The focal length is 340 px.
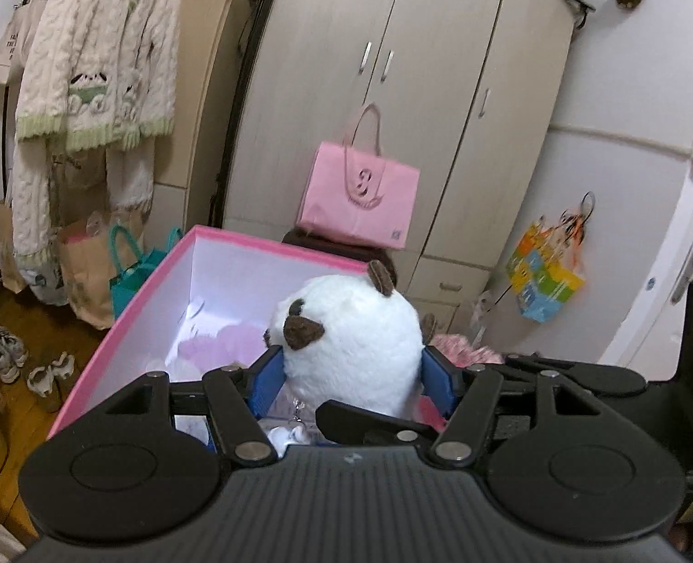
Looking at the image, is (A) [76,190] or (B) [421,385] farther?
(A) [76,190]

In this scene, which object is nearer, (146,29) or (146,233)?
(146,29)

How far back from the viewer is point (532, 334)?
3.327 feet

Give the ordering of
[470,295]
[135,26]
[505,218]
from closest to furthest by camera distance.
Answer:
[135,26]
[505,218]
[470,295]

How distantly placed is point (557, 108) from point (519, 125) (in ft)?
0.80

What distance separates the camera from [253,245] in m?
0.33

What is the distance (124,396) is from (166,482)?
45mm

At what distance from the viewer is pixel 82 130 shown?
1.861ft

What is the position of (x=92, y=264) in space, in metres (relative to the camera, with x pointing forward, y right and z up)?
(0.799, -0.749, 0.043)

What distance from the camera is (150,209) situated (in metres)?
1.09

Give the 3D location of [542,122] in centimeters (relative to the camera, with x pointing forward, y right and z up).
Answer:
(101.7, 73.0, 58.7)

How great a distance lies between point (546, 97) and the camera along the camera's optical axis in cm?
96.6

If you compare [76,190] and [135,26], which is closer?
[135,26]

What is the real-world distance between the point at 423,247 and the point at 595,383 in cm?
110.6

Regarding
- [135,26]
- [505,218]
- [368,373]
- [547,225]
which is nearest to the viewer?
[368,373]

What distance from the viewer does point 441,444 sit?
62 millimetres

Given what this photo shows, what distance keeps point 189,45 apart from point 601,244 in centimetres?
142.3

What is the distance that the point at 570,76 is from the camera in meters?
0.93

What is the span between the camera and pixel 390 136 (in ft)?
3.26

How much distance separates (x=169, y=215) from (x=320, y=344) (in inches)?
47.40

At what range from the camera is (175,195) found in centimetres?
108.7

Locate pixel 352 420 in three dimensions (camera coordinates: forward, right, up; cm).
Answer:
(12.0, 0.2, -5.2)

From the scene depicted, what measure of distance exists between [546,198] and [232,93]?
123.8 cm
